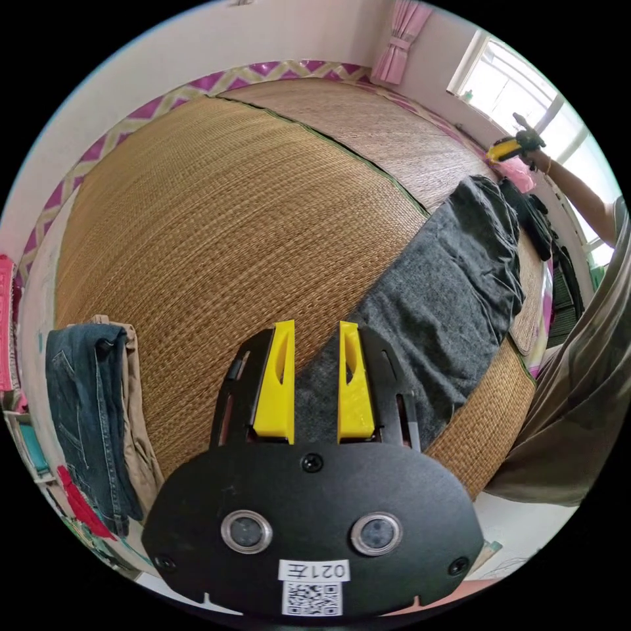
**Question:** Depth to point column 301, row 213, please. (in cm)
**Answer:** 35.3

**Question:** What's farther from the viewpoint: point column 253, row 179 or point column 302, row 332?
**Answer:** point column 253, row 179

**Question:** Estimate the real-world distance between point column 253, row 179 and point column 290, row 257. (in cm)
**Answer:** 26.5

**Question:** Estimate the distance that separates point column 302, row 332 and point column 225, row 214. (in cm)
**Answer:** 31.1

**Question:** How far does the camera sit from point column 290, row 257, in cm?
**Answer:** 33.0

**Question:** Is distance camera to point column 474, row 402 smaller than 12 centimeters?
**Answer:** Nope

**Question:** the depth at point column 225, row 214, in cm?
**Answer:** 34.0

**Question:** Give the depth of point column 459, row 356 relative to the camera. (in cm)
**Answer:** 31.2

